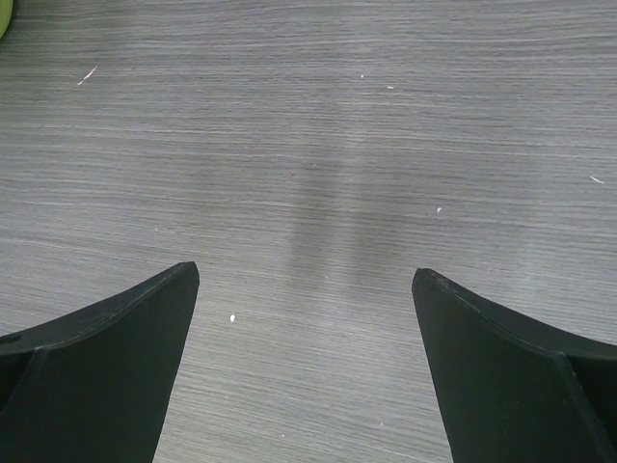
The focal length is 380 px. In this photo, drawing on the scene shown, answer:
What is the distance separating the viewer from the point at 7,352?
6.0 cm

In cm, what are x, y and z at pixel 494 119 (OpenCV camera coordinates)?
(12.1, -7.3, 24.6)

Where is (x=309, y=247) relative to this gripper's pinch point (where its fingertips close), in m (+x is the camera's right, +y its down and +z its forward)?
(0.003, -0.006, 0.128)

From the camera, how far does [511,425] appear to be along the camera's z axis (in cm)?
7.8

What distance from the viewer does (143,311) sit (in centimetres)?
10.2

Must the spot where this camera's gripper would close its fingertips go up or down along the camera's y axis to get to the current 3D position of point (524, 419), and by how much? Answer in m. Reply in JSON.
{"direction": "down", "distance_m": 0.019}

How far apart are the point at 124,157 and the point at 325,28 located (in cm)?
19.0

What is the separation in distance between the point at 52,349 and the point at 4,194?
0.366 metres

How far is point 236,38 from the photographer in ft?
0.941

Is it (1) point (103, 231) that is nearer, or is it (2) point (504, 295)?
(2) point (504, 295)

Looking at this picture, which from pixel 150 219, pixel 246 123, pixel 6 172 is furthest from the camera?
pixel 6 172

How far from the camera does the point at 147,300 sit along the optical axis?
10.5 centimetres

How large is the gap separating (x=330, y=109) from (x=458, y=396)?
8.46 inches

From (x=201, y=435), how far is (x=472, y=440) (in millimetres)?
268

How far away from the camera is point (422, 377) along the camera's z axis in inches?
10.25

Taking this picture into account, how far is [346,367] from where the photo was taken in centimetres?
27.3

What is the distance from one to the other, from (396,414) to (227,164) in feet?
0.726

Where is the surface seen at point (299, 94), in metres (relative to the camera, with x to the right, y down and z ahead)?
(-0.008, -0.100, 0.276)

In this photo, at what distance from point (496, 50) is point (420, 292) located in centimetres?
19.3

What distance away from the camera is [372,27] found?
10.35 inches

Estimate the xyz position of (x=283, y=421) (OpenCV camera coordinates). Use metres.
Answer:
(-0.020, 0.144, 0.285)

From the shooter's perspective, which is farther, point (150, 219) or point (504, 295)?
point (150, 219)

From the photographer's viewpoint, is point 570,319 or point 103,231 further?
point 103,231

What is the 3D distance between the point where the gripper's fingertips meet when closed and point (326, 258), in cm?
12.6

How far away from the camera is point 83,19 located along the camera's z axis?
12.57 inches

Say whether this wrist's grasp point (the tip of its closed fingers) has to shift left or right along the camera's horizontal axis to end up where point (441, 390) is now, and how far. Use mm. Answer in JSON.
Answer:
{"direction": "right", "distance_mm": 44}

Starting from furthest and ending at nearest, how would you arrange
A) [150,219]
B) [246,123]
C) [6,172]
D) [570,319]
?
[6,172] > [150,219] > [246,123] > [570,319]
